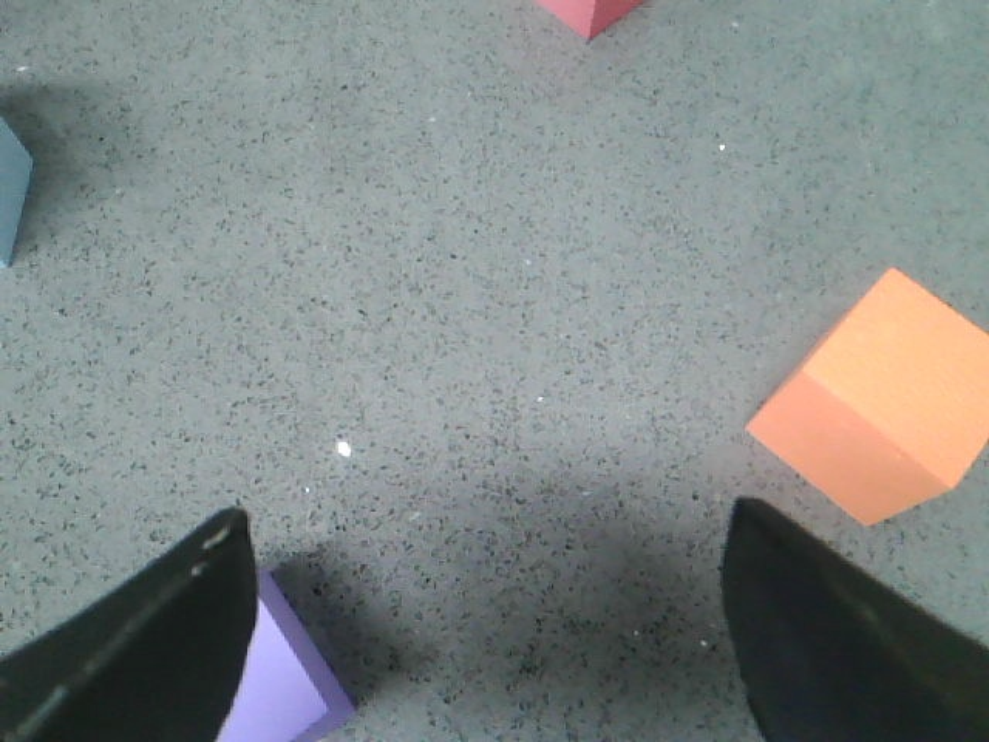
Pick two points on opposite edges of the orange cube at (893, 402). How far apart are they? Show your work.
Physical size ~ 8.2 cm
Opposite edges: (823, 490), (963, 317)
Size in pixels = sqrt((963 - 823)**2 + (490 - 317)**2) = 223 px
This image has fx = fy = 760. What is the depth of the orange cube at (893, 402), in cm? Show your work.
Depth = focal length * physical size / size in pixels = 760 * 8.2 / 223 = 27.9 cm
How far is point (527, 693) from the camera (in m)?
0.27
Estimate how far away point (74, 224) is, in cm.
34.8
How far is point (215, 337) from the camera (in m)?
0.33
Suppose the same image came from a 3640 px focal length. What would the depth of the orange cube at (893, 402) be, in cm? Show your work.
Depth = focal length * physical size / size in pixels = 3640 * 8.2 / 223 = 133.8 cm
